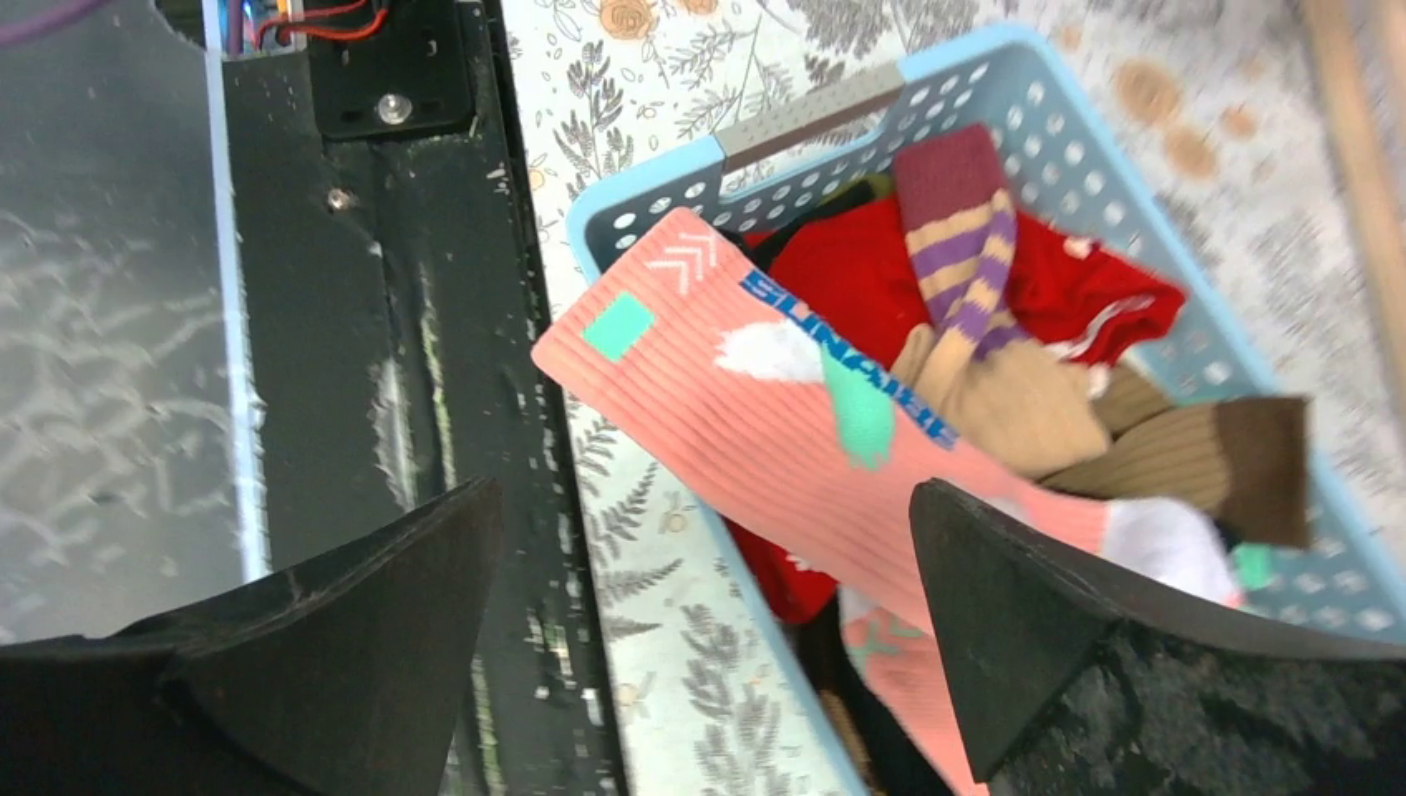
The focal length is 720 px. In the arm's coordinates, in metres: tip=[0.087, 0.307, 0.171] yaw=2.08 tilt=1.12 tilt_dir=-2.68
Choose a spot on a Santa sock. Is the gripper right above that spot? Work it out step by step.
Santa sock: at (768, 413)
Where the gripper would land: (668, 541)
Gap right in the picture ~ 0.026 m
Gap up in the picture ~ 0.034 m
Picture right, in the arm's axes = (cos(yaw), sin(yaw)) = (cos(2.08), sin(2.08)) = (-0.487, 0.873)
Picture up, in the arm's axes = (-sin(yaw), cos(yaw)) = (-0.873, -0.487)
Move = gap right * picture right + gap up * picture up = 0.026 * (-0.487, 0.873) + 0.034 * (-0.873, -0.487) = (-0.042, 0.006) m
Target = tip + move = (0.087, 0.307) + (-0.042, 0.006) = (0.045, 0.313) m
Length of the move = sqrt((-0.042)**2 + 0.006**2) = 0.042 m
Lined up (within 0.02 m)? 0.042 >= 0.02, so no
